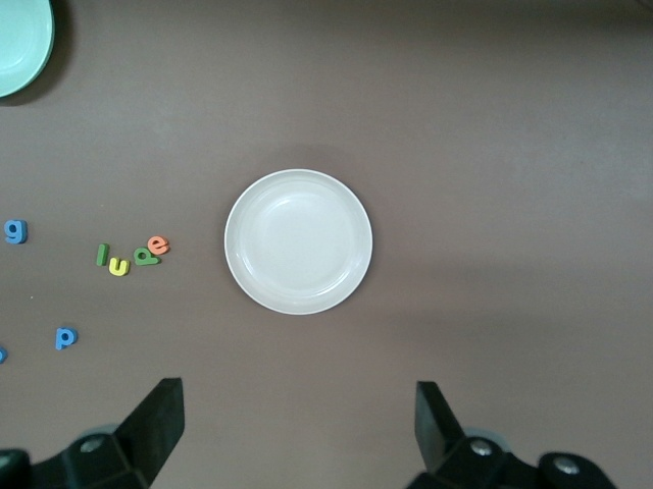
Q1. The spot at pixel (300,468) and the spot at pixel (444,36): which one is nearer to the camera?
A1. spot at pixel (444,36)

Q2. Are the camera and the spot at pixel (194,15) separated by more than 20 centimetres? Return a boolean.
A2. true

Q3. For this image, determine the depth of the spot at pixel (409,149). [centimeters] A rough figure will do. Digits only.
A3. 54

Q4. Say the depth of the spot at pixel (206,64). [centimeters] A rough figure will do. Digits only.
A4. 52

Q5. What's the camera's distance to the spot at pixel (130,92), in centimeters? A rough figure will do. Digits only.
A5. 52

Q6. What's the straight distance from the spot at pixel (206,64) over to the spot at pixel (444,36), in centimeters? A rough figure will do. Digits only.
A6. 31

